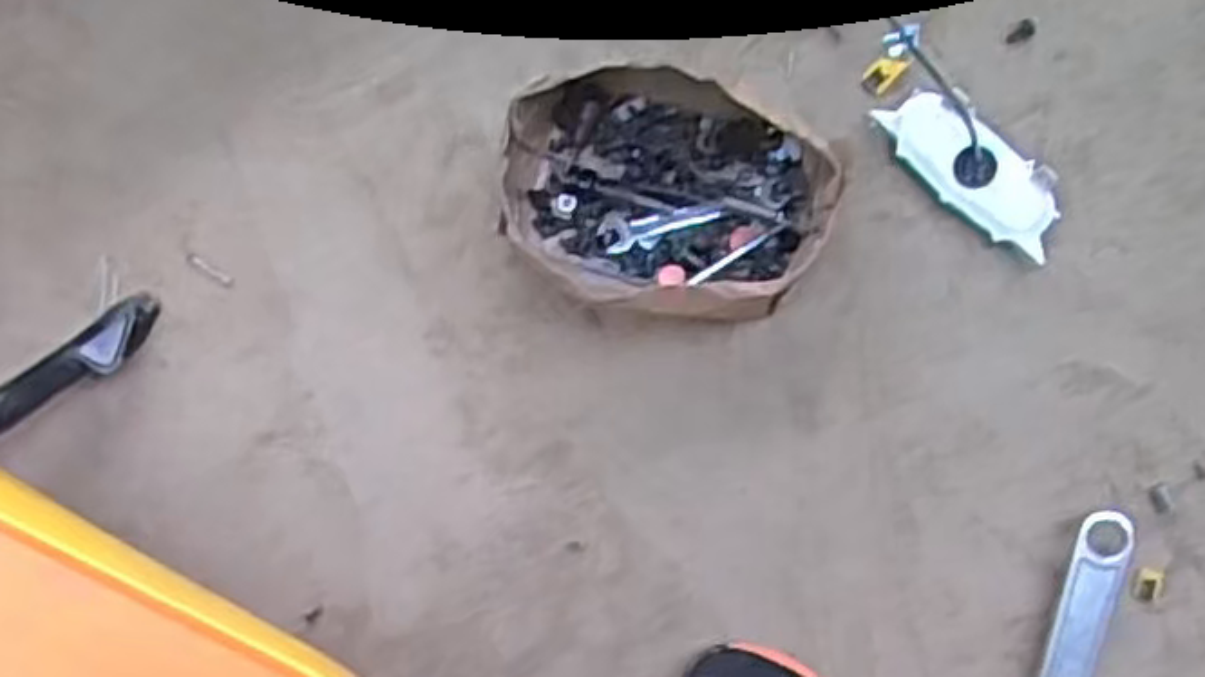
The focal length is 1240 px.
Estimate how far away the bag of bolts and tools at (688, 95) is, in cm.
80.3
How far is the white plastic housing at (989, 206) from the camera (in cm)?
81.3
